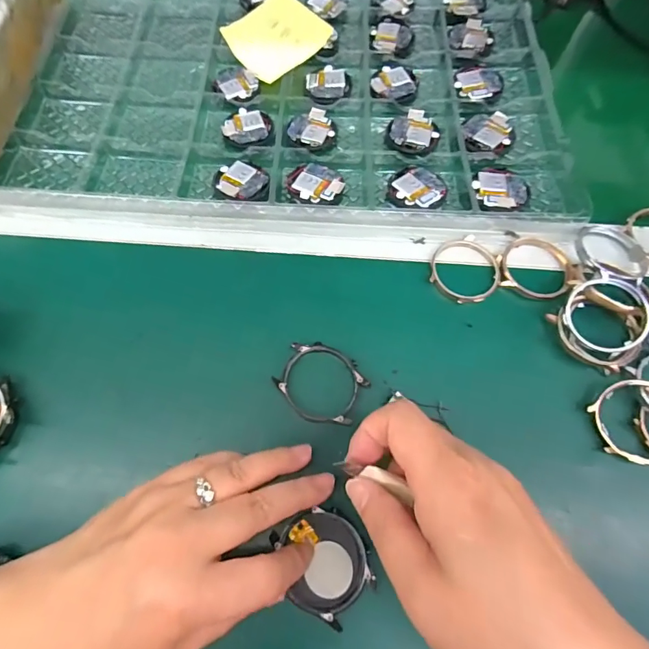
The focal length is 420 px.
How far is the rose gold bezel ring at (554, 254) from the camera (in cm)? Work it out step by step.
Opposite edges: (500, 268), (576, 269)
True size: about 5.2 cm
Apparent size = sqrt((576 - 500)^2 + (269 - 268)^2) = 76 px
Depth = focal length * true size / apparent size = 420 * 5.2 / 76 = 28.7 cm
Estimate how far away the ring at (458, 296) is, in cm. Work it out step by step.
Opposite edges: (429, 271), (500, 271)
True size: about 4.8 cm
Apparent size = 500 - 429 = 71 px
Depth = focal length * true size / apparent size = 420 * 4.8 / 71 = 28.4 cm
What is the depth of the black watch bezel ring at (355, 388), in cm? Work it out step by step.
Opposite edges: (272, 377), (351, 424)
True size: about 5.7 cm
Apparent size = sqrt((351 - 272)^2 + (424 - 377)^2) = 92 px
Depth = focal length * true size / apparent size = 420 * 5.7 / 92 = 26.0 cm
